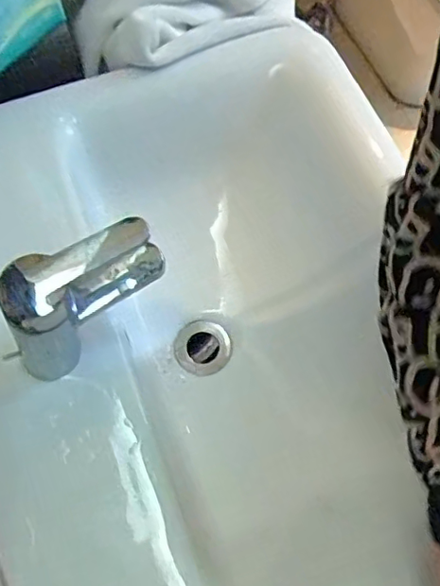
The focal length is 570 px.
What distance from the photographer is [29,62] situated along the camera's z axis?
0.54m

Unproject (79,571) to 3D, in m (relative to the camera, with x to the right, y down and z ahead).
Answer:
(-0.099, 0.196, 0.413)

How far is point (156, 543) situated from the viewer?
1.402ft

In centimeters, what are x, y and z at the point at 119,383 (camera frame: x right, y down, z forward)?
(-8.3, 7.5, 48.0)

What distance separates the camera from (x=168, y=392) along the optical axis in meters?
0.58

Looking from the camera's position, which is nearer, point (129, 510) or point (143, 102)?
point (129, 510)

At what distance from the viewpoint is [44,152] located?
555mm

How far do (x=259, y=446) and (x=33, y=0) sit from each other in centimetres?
46.4

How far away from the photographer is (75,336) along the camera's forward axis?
45.6 cm

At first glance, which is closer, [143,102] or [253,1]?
[143,102]

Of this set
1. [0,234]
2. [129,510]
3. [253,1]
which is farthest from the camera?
[253,1]

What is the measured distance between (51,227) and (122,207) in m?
0.08

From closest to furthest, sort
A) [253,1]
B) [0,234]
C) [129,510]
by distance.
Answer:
[129,510] → [0,234] → [253,1]

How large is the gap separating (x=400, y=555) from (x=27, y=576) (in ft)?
0.88

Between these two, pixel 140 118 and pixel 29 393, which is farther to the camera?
pixel 140 118

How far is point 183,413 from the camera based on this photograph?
569mm

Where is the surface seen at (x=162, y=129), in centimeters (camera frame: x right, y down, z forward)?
(-6.0, -17.0, 59.1)

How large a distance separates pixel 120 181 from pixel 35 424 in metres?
0.27

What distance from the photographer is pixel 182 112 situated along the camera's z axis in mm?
591

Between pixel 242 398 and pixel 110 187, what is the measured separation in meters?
0.26

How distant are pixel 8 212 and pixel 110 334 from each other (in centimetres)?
17.6

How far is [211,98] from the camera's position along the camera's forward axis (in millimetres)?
598

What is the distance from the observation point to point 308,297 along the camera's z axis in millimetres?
602
